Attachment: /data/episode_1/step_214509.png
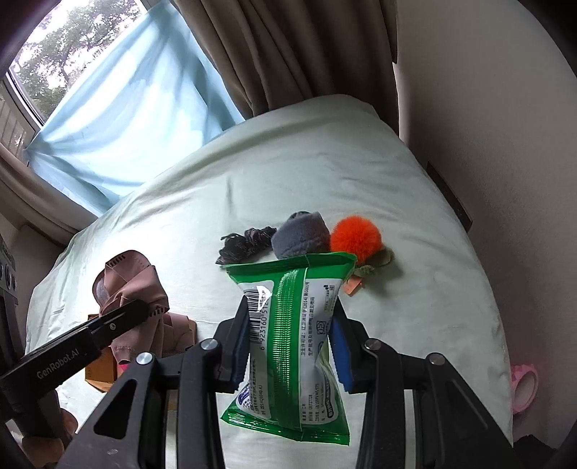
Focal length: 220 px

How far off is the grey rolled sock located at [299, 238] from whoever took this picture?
29.2 centimeters.
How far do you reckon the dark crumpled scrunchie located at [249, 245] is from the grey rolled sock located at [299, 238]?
11.3 centimeters.
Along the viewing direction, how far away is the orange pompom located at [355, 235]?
27.2 centimeters.
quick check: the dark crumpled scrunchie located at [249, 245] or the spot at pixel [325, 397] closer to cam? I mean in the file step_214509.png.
The spot at pixel [325, 397].
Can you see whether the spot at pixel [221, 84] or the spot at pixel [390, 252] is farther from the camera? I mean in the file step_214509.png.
The spot at pixel [221, 84].
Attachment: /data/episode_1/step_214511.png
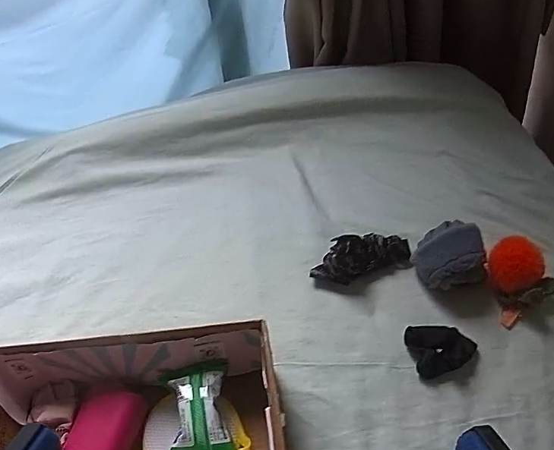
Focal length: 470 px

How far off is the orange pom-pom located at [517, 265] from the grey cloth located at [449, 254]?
8.4 centimeters.
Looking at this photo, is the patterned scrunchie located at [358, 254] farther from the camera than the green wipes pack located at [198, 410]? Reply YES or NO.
YES.
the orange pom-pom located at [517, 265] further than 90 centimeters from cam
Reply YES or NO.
NO.
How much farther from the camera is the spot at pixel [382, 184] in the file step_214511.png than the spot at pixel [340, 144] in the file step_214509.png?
21.8 centimeters.
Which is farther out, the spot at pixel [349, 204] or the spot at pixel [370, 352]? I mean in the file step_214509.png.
The spot at pixel [349, 204].
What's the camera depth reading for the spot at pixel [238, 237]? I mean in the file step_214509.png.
36.9 centimeters.
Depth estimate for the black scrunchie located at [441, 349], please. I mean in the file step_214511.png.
45.1 centimeters.
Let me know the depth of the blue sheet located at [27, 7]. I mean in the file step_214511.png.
83.4 centimeters.
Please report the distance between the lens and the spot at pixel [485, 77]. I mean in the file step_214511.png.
92.6 centimeters.
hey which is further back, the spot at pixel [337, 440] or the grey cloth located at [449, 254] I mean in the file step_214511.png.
The grey cloth located at [449, 254].
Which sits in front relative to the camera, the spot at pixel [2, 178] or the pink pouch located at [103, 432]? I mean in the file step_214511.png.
The pink pouch located at [103, 432].
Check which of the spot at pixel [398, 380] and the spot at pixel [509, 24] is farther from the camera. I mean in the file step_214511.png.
The spot at pixel [509, 24].
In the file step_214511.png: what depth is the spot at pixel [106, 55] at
96.7 centimeters.
